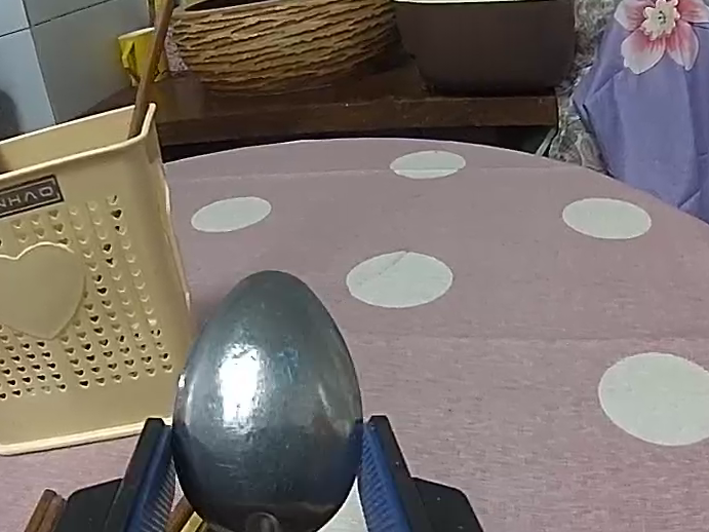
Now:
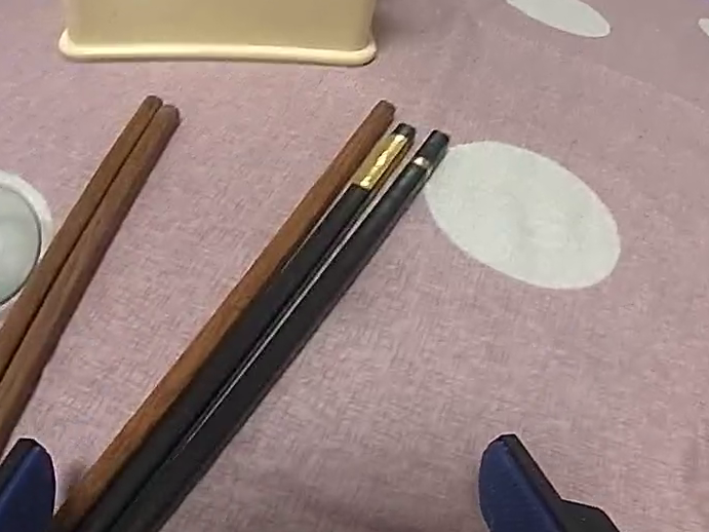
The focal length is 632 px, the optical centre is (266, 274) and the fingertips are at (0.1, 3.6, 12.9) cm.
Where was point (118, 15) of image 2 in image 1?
[18, 424]
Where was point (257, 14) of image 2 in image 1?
[109, 407]
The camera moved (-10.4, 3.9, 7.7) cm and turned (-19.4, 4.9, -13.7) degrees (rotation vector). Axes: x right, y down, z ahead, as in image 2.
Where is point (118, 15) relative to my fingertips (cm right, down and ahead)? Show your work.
Same point in image 1: (18, 424)
Lens distortion: too large to triangulate
Estimated depth ≈ 23.1 cm
Right of the camera ≈ -5.9 cm
Down from the camera ≈ -10.2 cm
From the fingertips = (right, down, depth) - fingertips = (-5.9, -10.2, 23.1) - (0.1, 3.6, 12.9) = (-6.0, -13.8, 10.2) cm
If I closed now, would that point be between the fingertips? no
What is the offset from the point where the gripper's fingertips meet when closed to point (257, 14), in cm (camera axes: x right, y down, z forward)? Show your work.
Same point in image 1: (109, 407)
Lens distortion: noticeable, but triangulation still works here
Without the rotation = (109, 407) rotated by (19.4, -4.9, 13.7) degrees = (49, 144)
Parallax in x = 49 - 257 = -208 px
Pixels from centre = 49 - 266 = -217 px
Depth = (focal length * move right - pixels from centre * move ahead) / parallax = (632 * (-10.4) - (-217) * 7.7) / (-208) = (-6572.8 - (-1670.9)) / (-208) = -4901.9 / (-208) = 23.6 cm
Right of the camera ≈ -0.4 cm
Down from the camera ≈ -10.3 cm
From the fingertips = (right, down, depth) - fingertips = (-0.4, -10.3, 23.6) - (0.1, 3.6, 12.9) = (-0.5, -13.9, 10.7) cm
If I closed now, would that point be between the fingertips? no
